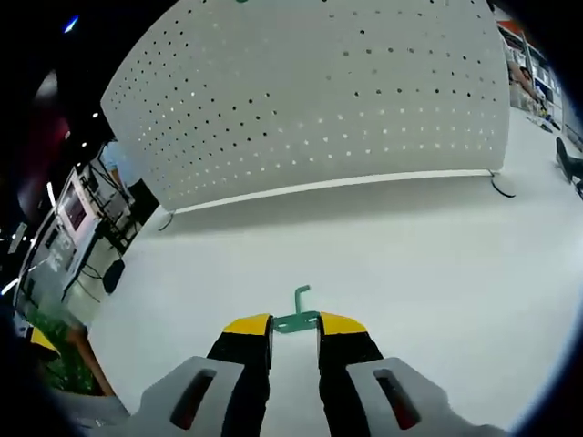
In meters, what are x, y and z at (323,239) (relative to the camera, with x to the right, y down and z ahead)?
(0.033, 0.017, 0.211)

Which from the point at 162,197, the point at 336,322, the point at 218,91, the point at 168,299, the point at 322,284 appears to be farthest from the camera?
the point at 162,197

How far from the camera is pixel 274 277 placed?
197mm

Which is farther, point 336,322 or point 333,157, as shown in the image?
point 333,157

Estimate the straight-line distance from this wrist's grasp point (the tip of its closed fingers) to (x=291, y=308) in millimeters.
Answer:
46

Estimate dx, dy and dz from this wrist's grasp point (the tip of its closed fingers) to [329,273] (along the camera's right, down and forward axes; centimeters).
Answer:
(2.2, -0.8, 5.2)

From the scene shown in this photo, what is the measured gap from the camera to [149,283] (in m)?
0.261

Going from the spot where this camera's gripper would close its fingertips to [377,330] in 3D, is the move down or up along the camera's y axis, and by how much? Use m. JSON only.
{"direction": "down", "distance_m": 0.028}

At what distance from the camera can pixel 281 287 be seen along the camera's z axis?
185mm

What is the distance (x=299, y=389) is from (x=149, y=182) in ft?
1.568

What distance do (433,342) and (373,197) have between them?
0.186 meters

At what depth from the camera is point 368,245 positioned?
186 millimetres

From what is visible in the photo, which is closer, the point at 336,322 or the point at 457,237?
the point at 336,322

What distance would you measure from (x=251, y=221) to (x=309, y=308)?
0.163m

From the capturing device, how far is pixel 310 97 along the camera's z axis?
19.0 centimetres

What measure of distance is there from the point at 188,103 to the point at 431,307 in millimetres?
376

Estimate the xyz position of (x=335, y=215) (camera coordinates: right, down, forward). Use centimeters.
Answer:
(5.0, -1.2, 23.2)

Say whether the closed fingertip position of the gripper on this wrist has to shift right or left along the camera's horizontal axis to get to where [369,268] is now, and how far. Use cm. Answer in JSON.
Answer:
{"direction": "right", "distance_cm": 5.9}

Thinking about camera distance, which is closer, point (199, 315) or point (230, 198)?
point (199, 315)

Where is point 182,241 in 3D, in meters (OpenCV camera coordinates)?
(-0.207, 0.031, 0.313)

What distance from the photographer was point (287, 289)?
0.181 meters

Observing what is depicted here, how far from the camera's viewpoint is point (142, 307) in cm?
22.4

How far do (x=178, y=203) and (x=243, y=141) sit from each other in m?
0.243

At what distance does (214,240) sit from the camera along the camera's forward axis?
0.279m

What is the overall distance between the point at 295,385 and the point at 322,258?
127 mm

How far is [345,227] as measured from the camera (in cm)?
21.4

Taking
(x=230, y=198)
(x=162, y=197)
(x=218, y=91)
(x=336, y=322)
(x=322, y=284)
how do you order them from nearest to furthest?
1. (x=336, y=322)
2. (x=322, y=284)
3. (x=218, y=91)
4. (x=230, y=198)
5. (x=162, y=197)
